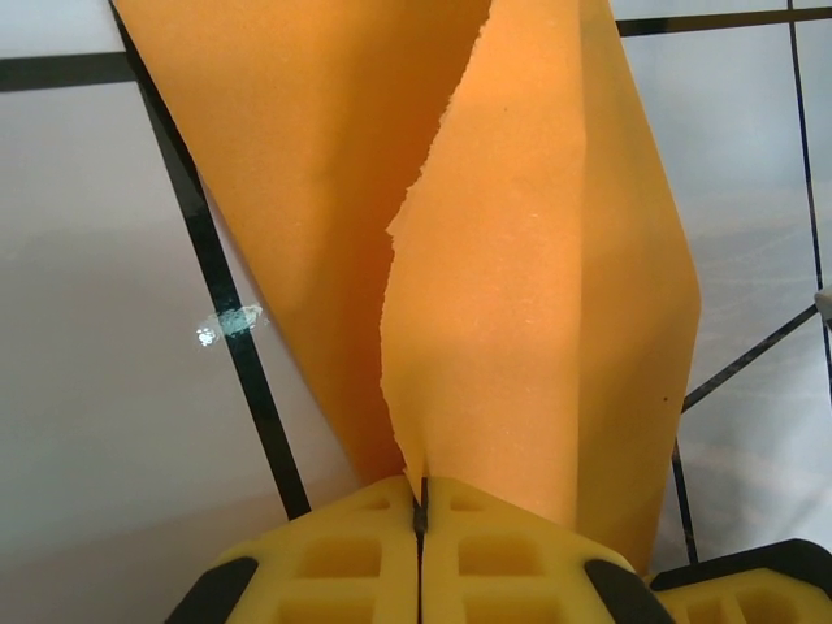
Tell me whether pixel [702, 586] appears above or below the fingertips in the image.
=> below
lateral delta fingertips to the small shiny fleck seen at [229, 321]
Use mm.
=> left 30 mm
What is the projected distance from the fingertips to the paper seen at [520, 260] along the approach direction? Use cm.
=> 2.6 cm
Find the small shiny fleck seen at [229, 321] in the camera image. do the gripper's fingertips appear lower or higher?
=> lower
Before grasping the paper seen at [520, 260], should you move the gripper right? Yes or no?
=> yes
